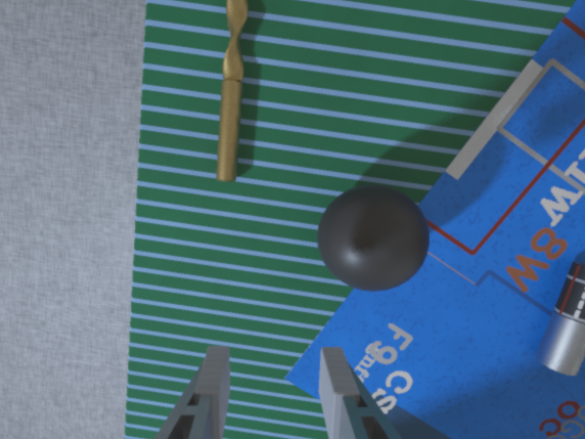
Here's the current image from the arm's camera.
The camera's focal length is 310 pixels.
tool-frame move to the drill bit seen at (231,86): 2 cm left, 12 cm up, 9 cm forward
tool-frame move to the ball seen at (373,237): 5 cm right, 4 cm up, 4 cm forward
tool-frame move to the point at (448,2): 10 cm right, 16 cm up, 10 cm forward
tool-frame move to the point at (192,34): 5 cm left, 15 cm up, 11 cm forward
